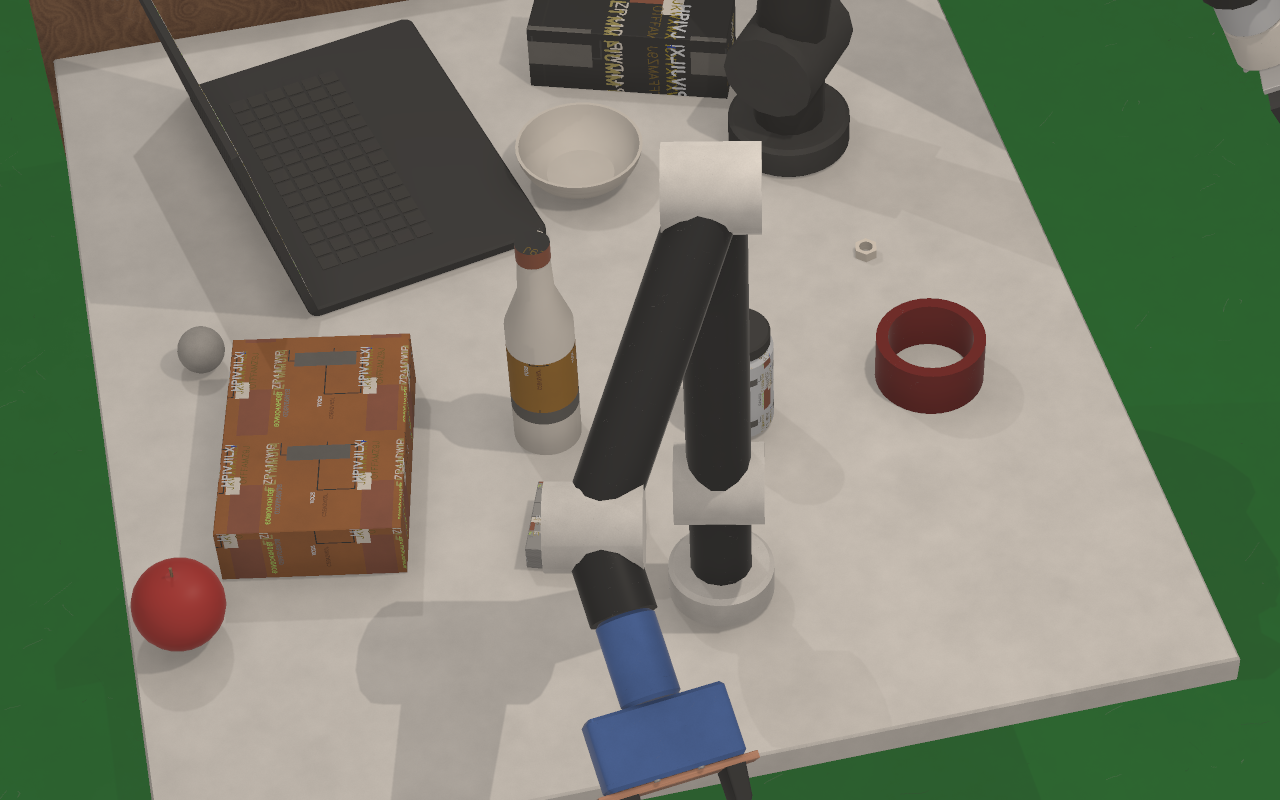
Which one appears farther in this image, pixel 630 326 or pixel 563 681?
pixel 563 681

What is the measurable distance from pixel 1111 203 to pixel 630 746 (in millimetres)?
2011

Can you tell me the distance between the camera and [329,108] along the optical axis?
2.955 metres

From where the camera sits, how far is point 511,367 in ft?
8.481

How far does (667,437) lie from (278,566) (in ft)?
1.196

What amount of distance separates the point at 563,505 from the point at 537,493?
413 mm

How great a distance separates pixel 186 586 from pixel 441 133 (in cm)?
64.3

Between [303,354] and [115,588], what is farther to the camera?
[115,588]

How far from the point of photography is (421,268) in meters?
2.797

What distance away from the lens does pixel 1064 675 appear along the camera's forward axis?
245.9cm

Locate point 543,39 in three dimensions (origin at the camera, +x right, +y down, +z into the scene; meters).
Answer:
(-0.095, -0.353, 2.940)

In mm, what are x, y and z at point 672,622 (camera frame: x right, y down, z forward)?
(27, 186, 2512)

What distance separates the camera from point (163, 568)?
2479mm

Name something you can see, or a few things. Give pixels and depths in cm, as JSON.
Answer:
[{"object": "ball", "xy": [201, 349], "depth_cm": 270.0}, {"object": "box", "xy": [632, 45], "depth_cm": 292.9}]

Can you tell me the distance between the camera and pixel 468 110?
9.668 ft

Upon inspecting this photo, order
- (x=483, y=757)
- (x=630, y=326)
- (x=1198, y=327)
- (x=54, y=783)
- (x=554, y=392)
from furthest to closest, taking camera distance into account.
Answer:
(x=1198, y=327) > (x=54, y=783) > (x=554, y=392) > (x=483, y=757) > (x=630, y=326)

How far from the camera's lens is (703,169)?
84.85 inches

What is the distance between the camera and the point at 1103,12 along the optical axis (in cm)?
425.1
